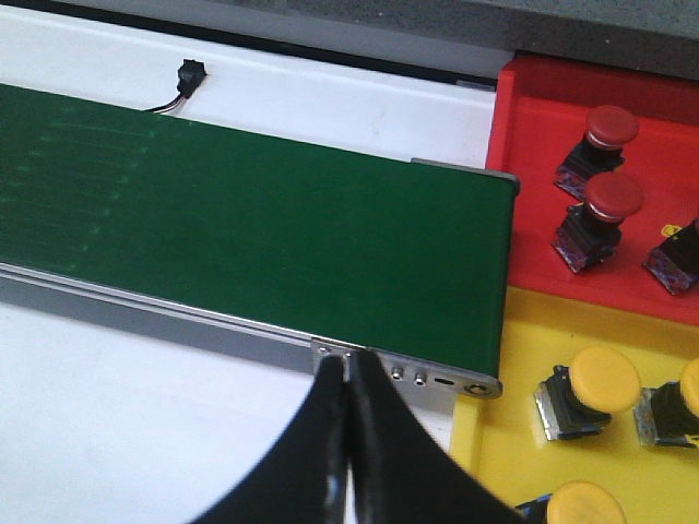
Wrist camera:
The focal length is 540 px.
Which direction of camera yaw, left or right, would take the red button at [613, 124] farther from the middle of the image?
left
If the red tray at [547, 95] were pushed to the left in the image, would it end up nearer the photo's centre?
yes
